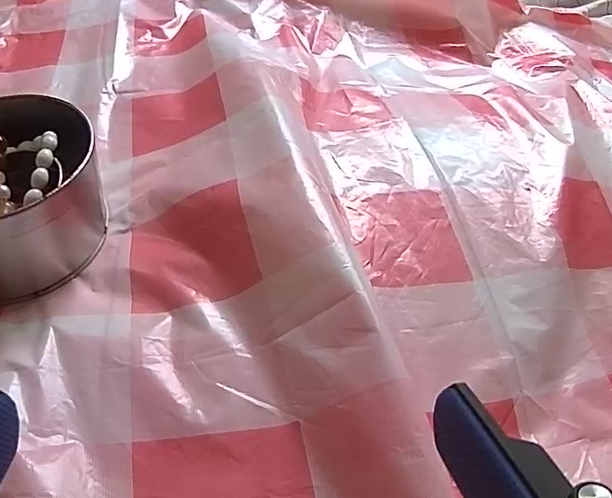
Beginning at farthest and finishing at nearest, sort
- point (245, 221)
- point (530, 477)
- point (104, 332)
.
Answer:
point (245, 221), point (104, 332), point (530, 477)

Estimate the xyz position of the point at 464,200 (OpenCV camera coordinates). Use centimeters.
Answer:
(8.0, -2.4, 25.0)

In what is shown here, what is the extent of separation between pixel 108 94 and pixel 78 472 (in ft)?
0.77

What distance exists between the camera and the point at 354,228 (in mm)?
229

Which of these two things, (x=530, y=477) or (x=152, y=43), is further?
(x=152, y=43)

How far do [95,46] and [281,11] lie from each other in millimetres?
154

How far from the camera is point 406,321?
0.659 ft

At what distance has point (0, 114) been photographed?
0.22 metres

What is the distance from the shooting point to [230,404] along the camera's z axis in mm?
168

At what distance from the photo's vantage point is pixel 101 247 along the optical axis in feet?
0.71

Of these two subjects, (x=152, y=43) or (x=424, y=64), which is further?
(x=424, y=64)

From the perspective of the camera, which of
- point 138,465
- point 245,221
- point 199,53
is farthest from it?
point 199,53

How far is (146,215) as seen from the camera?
230mm

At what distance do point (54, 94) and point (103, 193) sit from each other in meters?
0.11

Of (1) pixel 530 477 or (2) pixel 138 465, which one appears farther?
(2) pixel 138 465

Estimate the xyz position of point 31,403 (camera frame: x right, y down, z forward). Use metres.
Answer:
(-0.094, 0.054, 0.154)

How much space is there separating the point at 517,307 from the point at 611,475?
8.5 centimetres

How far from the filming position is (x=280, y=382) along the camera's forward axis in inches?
6.84

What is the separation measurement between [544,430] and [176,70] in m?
0.29

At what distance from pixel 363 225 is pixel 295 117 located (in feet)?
0.25

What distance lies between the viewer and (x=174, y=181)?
0.24 m

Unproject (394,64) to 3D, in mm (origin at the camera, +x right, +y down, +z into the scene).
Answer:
(70, -138, 369)

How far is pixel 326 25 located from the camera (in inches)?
15.34
